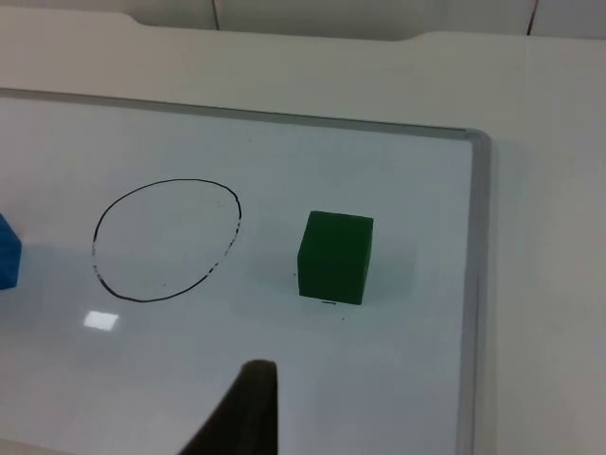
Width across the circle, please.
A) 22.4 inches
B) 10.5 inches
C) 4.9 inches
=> C
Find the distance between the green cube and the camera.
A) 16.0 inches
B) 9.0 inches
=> A
